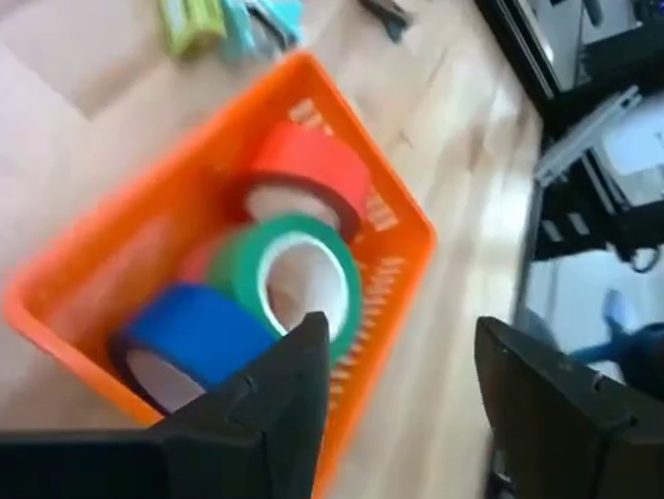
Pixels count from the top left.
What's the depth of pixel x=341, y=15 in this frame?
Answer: 34.2 centimeters
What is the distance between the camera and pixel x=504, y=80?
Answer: 55.1 centimeters
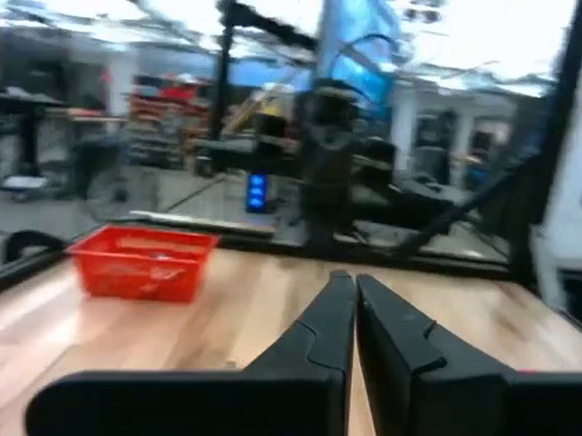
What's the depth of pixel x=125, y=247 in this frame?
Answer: 59.2 centimeters
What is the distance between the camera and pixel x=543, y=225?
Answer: 64.1 centimeters
